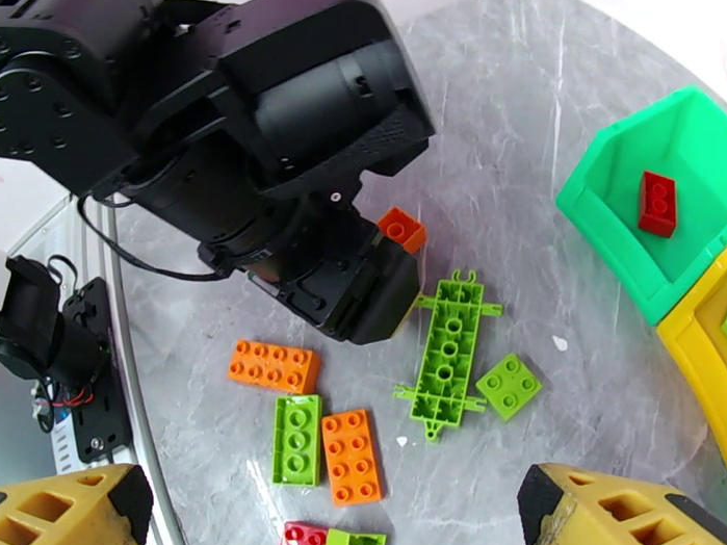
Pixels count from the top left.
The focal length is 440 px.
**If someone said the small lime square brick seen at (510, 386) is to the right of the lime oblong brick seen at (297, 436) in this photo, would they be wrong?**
no

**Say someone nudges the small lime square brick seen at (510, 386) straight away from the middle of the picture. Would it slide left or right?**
right

